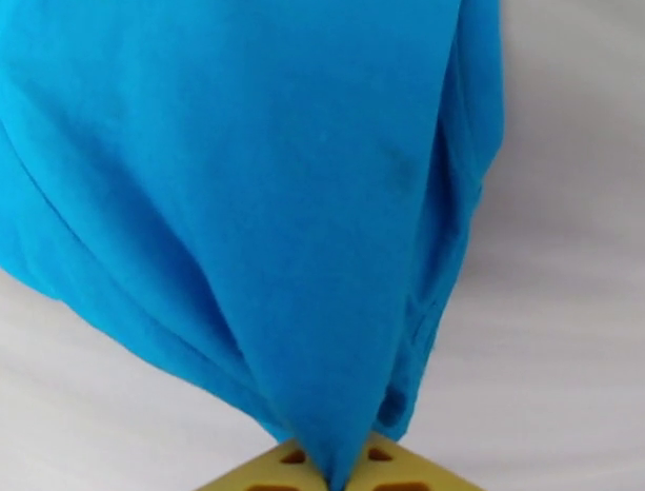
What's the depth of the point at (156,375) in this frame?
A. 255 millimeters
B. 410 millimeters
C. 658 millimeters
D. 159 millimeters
D. 159 millimeters

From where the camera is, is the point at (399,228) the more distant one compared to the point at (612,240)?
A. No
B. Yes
A. No

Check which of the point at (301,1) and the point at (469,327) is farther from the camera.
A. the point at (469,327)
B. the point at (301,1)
A. the point at (469,327)

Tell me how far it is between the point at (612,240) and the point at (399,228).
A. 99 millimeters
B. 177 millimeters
A. 99 millimeters

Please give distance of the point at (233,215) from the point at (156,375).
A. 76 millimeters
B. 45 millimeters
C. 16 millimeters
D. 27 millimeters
A. 76 millimeters

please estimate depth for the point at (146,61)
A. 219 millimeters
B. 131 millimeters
B. 131 millimeters

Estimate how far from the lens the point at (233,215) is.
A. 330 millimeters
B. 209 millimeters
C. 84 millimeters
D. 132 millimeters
D. 132 millimeters

